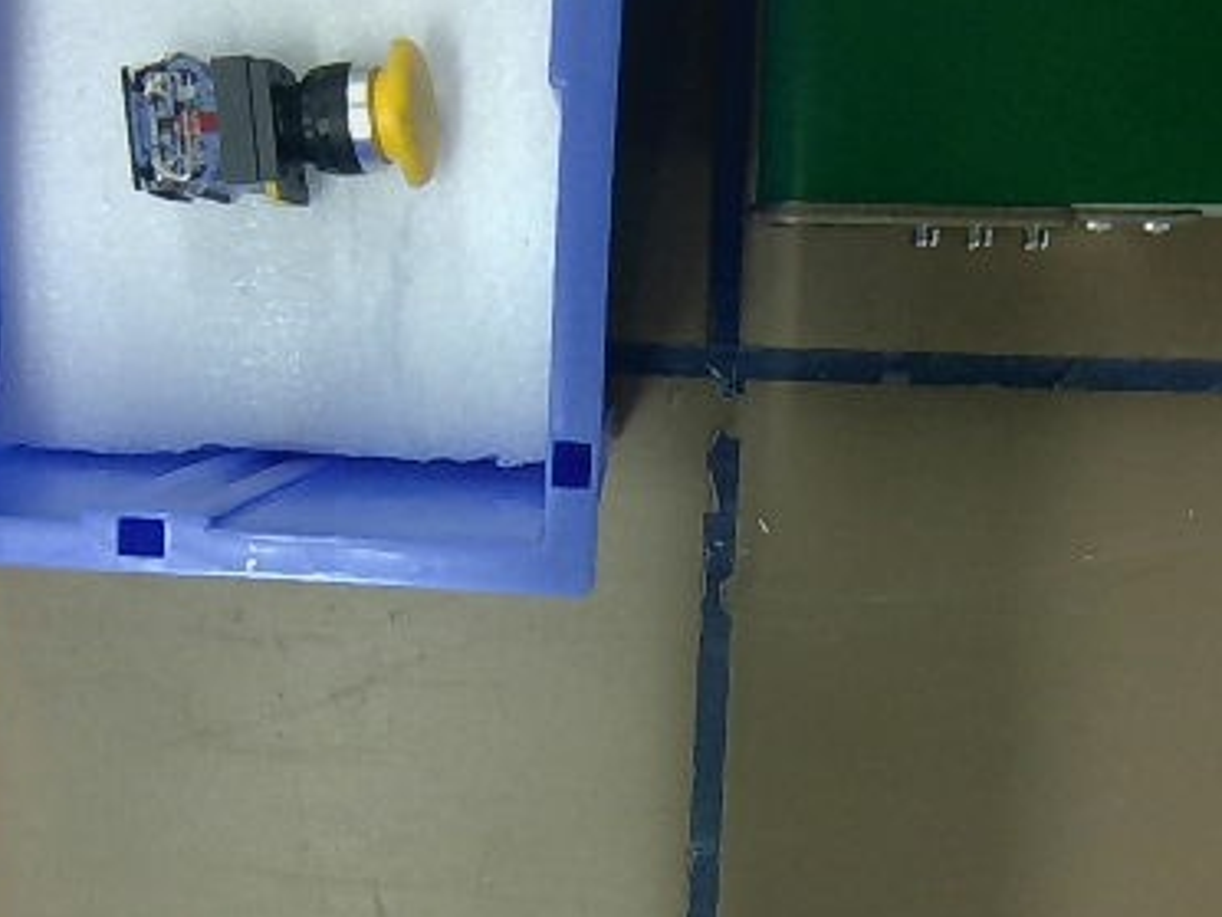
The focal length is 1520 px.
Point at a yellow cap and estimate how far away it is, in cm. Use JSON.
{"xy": [405, 100], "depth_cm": 40.3}
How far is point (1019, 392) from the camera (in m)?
0.467
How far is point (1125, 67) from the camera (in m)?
0.383
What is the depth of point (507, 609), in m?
0.482
